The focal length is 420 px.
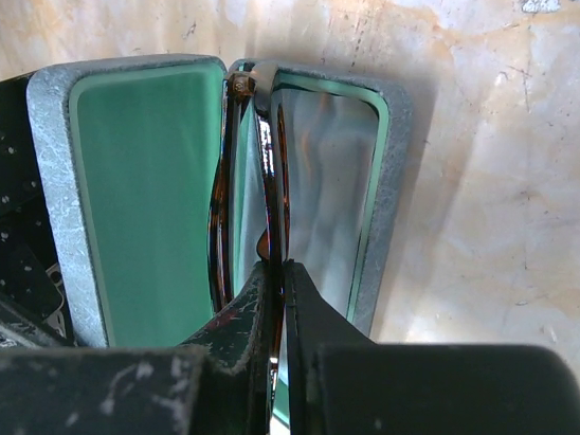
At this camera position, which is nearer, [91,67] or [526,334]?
[91,67]

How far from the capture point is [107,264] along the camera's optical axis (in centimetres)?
12.1

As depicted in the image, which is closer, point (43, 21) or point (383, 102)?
point (383, 102)

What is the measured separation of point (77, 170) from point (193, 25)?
0.11m

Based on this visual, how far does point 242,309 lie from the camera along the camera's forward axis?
9.9 cm

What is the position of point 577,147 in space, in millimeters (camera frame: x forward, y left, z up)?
(104, -74, 18)

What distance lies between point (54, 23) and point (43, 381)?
0.988 ft

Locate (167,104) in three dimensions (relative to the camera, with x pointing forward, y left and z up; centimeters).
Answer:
(12.6, 3.7, 3.5)

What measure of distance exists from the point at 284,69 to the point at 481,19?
64 mm

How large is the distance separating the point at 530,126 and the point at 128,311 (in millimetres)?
131

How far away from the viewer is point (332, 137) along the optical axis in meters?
0.15

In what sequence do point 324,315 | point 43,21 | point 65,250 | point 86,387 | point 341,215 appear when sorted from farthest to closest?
point 43,21 > point 341,215 > point 65,250 > point 324,315 > point 86,387

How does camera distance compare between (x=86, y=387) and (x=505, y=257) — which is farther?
(x=505, y=257)

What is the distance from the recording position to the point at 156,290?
14.2 centimetres

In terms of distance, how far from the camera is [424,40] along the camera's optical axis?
0.396 feet

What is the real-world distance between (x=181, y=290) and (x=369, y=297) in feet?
0.23

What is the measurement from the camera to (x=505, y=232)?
0.12 m

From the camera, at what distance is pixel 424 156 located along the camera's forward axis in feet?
0.43

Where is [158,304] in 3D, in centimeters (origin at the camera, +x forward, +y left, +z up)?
(14.4, 4.6, -3.0)

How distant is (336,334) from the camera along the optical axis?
0.08 meters

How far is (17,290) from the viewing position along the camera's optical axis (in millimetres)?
185

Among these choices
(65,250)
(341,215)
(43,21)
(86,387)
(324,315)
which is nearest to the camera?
(86,387)

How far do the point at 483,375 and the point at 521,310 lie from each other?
0.11 metres
